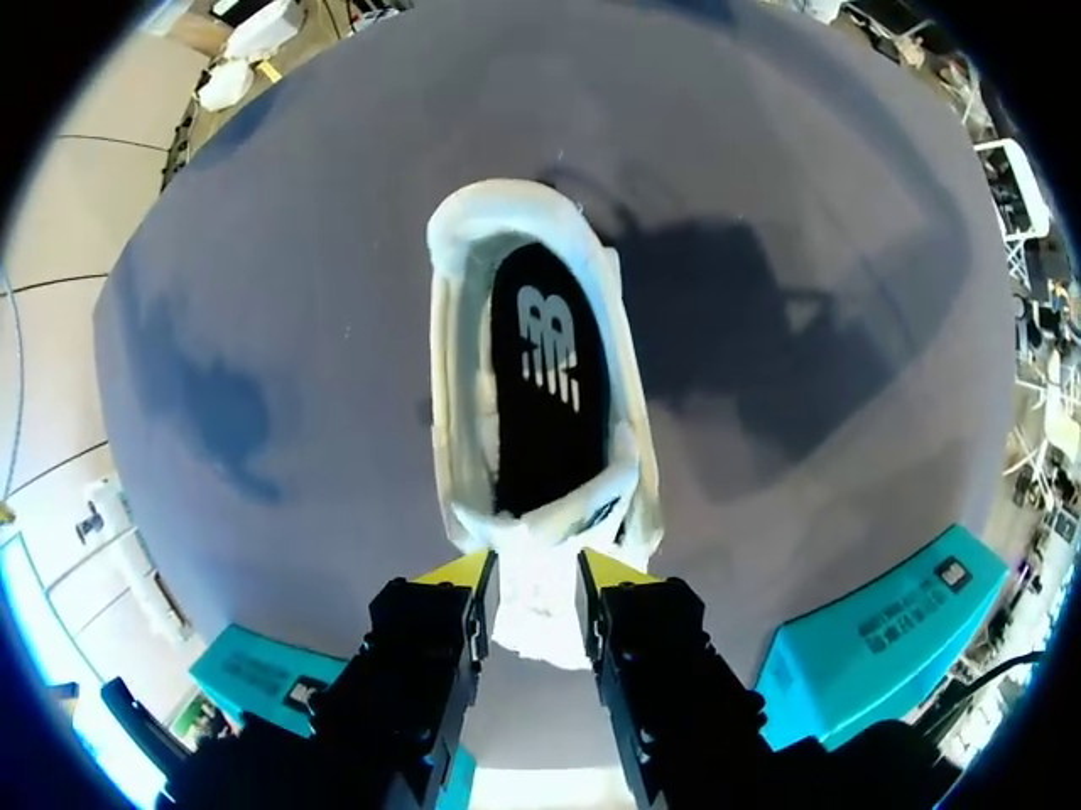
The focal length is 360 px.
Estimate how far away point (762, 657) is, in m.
0.261
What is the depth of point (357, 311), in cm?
21.1
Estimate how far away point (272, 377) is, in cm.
22.9
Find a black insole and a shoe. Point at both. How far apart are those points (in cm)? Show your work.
Black insole: at (549, 367), depth: about 17.0 cm
Shoe: at (543, 442), depth: about 18.1 cm
Difference across the image: about 3.7 cm
Depth difference = 18.1 - 17.0 = 1.1 cm
Straight-line distance = sqrt(difference across the image^2 + depth difference^2) = sqrt(3.7^2 + 1.1^2) = 3.9 cm
